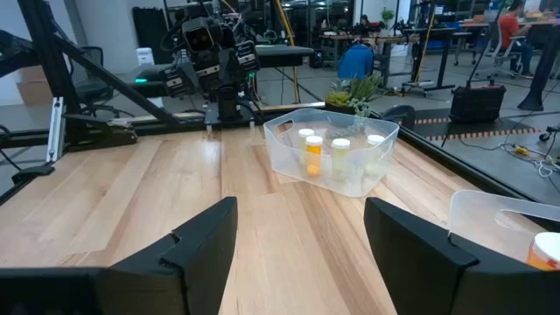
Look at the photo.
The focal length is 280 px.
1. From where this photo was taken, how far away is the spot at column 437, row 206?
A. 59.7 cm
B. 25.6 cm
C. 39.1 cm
C
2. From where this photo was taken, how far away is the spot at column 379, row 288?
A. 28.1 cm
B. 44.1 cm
A
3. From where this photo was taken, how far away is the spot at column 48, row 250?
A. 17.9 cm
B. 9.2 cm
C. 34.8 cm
C
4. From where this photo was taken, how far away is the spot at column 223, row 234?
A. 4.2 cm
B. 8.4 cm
B
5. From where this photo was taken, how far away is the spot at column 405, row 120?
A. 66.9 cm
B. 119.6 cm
A
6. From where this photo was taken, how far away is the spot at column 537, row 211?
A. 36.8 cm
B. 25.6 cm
B
